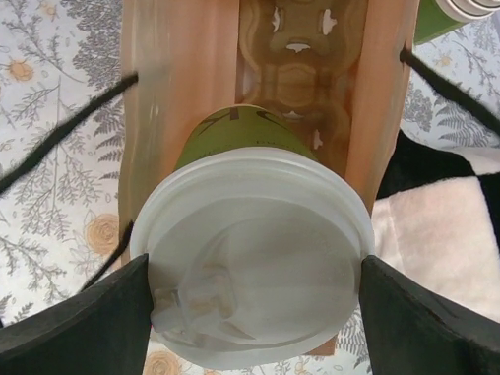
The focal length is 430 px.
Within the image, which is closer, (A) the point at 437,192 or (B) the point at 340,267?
(B) the point at 340,267

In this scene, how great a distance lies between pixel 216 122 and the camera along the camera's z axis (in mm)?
203

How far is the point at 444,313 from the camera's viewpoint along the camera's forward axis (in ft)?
0.29

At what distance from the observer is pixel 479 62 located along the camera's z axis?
0.59 meters

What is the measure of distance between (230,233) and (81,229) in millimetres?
321

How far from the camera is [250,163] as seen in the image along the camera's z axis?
0.427 feet

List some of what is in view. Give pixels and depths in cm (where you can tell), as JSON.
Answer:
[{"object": "takeout coffee", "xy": [251, 256], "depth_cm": 13.8}, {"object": "cardboard cup carrier", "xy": [295, 50]}]

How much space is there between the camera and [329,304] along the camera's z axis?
0.484 ft

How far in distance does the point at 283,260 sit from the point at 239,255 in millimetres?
15

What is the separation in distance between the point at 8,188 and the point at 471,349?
16.58 inches

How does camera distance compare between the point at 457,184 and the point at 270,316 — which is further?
the point at 457,184

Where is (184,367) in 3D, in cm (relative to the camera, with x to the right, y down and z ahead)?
(-6.7, 18.5, 42.8)

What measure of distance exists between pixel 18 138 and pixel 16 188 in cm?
4.7

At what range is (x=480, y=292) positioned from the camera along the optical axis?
0.38 m

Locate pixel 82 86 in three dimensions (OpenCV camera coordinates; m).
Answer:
(-0.165, -0.099, 0.428)

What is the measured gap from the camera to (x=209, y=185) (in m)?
0.13

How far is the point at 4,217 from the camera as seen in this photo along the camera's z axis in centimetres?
39.5

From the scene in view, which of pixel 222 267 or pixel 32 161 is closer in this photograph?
pixel 222 267
